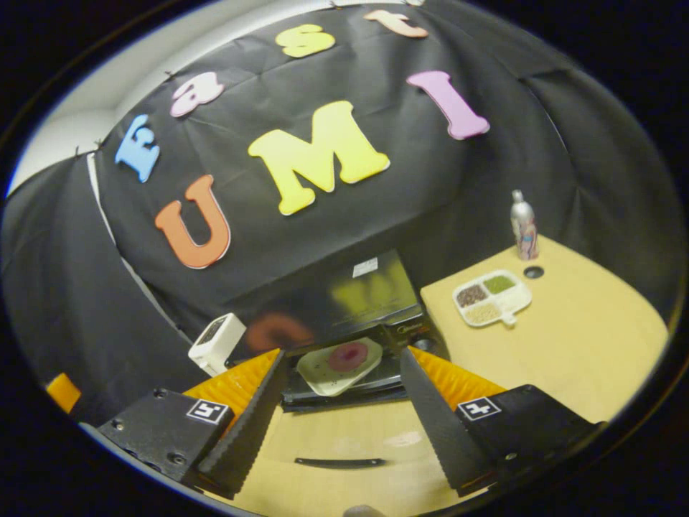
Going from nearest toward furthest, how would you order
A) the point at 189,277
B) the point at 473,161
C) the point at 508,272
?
the point at 508,272
the point at 473,161
the point at 189,277

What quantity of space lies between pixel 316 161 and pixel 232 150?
26.6 centimetres

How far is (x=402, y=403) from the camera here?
0.965 ft

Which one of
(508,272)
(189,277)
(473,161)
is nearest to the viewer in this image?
(508,272)

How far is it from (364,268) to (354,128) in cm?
45.4

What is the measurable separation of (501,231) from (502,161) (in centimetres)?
26.0

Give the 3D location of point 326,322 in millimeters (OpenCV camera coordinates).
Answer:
(-27, 109, 330)

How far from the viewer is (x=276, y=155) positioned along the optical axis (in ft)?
1.930

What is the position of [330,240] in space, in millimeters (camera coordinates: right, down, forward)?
(-41, -61, 666)

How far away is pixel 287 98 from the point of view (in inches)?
20.60

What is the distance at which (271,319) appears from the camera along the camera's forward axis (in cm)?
43.1

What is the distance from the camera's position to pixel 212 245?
66.1 centimetres

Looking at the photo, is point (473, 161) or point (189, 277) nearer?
point (473, 161)

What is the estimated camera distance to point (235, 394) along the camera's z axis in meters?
0.082

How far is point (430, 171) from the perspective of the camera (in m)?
0.574

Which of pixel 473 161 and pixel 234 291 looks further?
pixel 234 291

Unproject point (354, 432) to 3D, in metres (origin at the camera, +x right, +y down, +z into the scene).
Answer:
(0.019, 0.332, 0.278)

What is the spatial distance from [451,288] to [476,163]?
428 millimetres

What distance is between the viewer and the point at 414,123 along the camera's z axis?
1.726ft

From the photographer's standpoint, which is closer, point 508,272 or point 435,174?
point 508,272

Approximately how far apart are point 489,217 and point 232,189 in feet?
2.596

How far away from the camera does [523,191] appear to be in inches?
21.42

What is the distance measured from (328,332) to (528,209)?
21.65 inches
